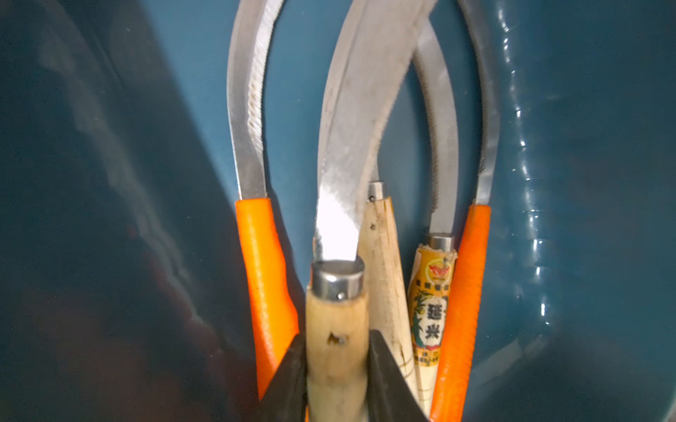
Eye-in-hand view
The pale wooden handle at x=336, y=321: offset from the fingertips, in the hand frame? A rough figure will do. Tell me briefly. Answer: Roughly 0 cm to the left, 3 cm up and 1 cm back.
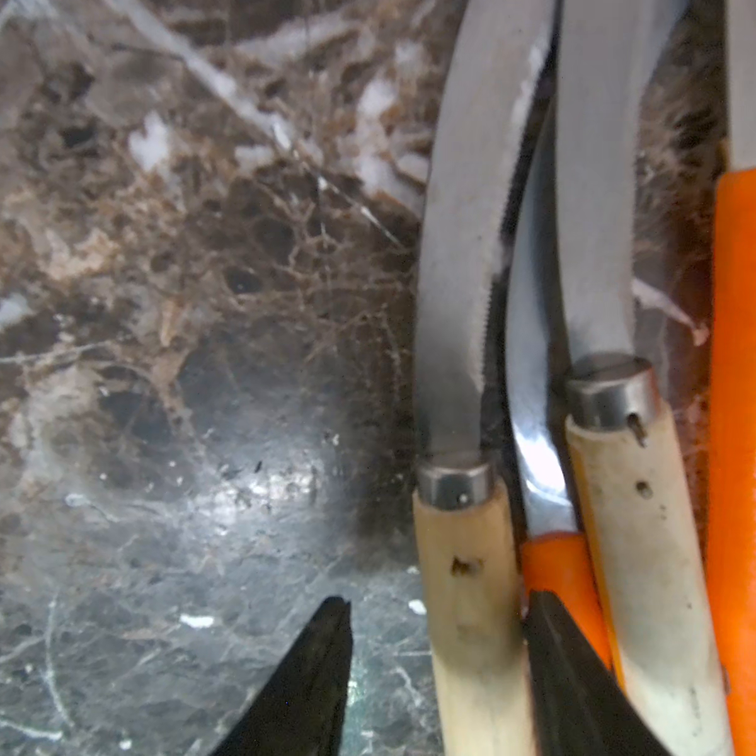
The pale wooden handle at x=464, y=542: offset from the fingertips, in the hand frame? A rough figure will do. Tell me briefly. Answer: Roughly 0 cm to the right, 2 cm up and 0 cm back.
